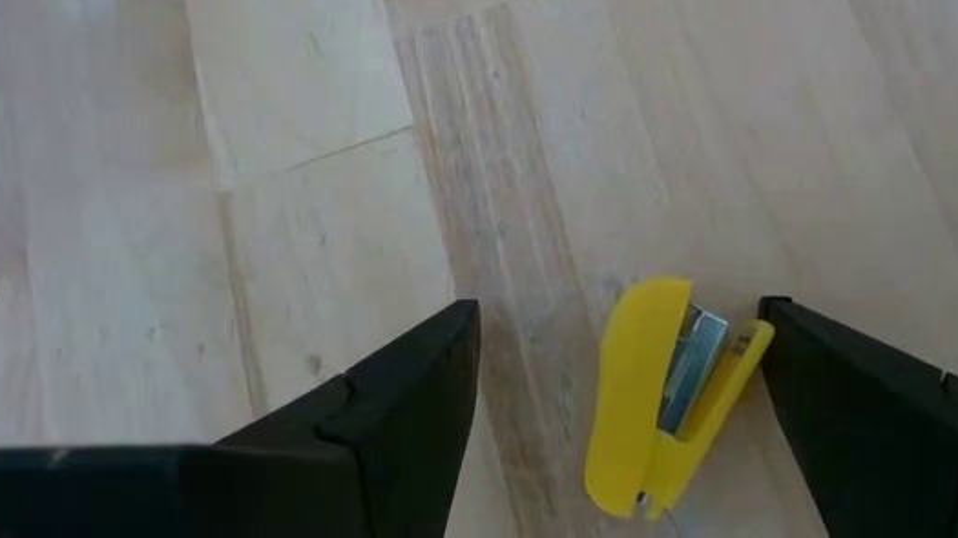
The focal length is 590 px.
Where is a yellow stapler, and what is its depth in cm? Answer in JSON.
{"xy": [677, 356], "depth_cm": 8.8}
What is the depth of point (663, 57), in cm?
11.1
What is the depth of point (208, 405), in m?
0.113
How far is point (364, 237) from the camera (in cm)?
11.4
